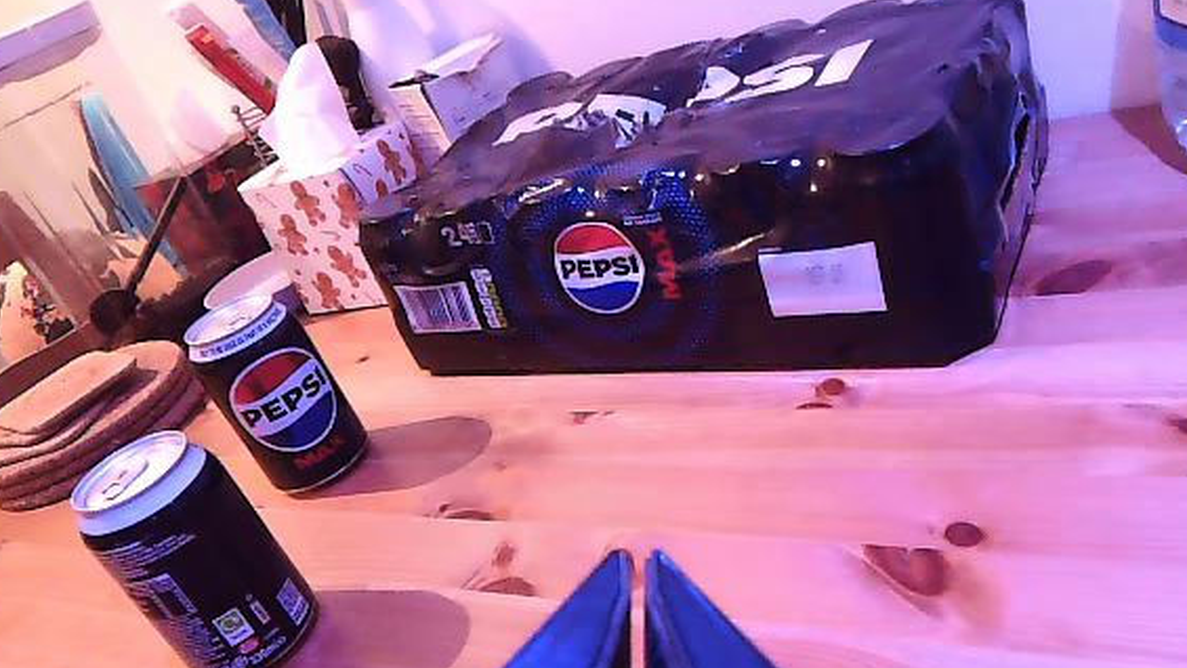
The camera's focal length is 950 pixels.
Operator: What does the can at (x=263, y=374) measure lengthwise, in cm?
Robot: 12.1 cm
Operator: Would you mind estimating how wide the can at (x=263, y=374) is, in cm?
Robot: 6.3 cm
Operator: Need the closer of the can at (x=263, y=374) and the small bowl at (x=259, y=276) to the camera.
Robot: the can
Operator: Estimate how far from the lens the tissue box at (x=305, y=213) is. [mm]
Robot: 774 mm
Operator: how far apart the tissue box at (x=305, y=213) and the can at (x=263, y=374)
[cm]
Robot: 26.6 cm
